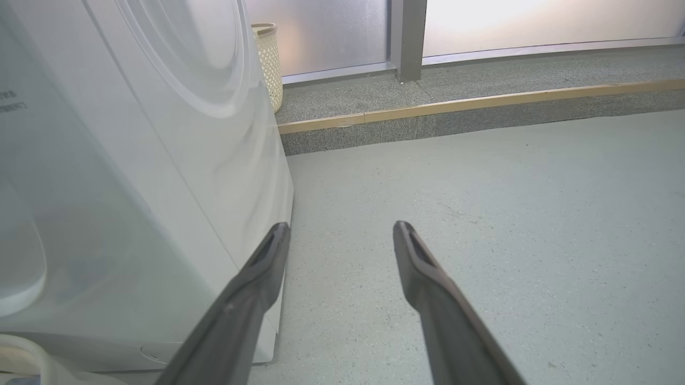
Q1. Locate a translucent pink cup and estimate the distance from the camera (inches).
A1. Not found.

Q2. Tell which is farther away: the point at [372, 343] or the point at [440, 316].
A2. point at [372, 343]

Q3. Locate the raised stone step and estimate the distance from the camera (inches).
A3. [481, 107], 34.0 inches

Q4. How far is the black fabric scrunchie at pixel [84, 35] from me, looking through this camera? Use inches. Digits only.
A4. Black fabric scrunchie not visible.

